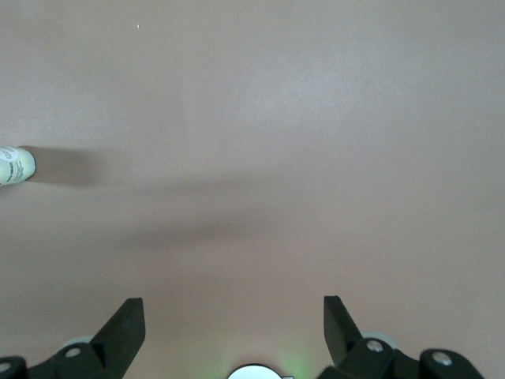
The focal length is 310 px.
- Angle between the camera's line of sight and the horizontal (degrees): 78°
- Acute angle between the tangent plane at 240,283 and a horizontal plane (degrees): 0°
